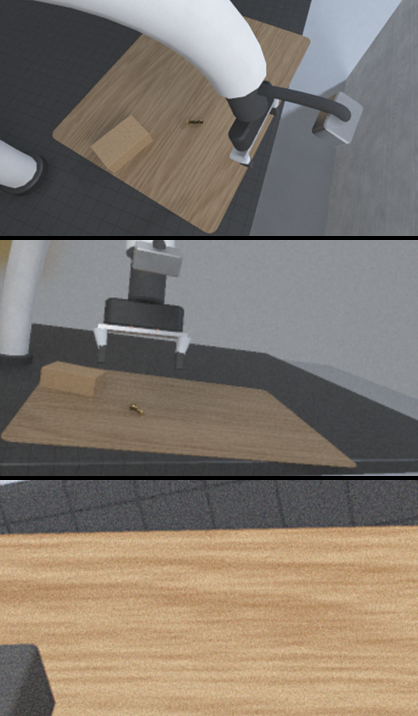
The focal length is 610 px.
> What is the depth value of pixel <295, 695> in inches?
11.1 inches.
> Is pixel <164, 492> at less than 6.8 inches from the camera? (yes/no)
No.
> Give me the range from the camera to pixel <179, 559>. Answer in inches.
10.3 inches.
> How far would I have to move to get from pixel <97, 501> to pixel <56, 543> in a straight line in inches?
1.0 inches.
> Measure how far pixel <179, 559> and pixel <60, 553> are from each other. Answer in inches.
2.0 inches.
